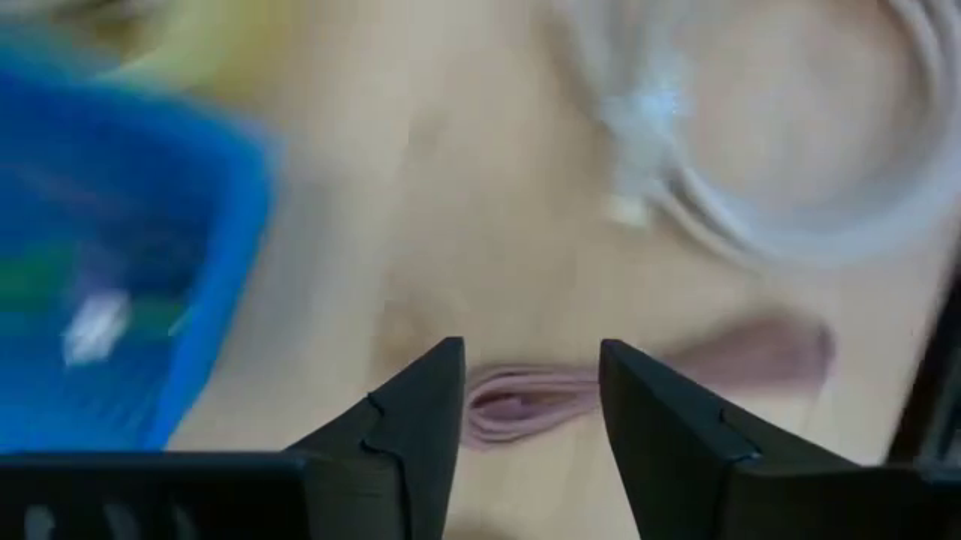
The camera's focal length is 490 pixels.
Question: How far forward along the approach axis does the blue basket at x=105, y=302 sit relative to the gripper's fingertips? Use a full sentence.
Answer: The forward offset of the blue basket at x=105, y=302 from the gripper's fingertips along the approach axis is 0.067 m.

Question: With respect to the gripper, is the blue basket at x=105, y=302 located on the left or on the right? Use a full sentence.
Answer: The lateral correction needed for the blue basket at x=105, y=302 is to the left.

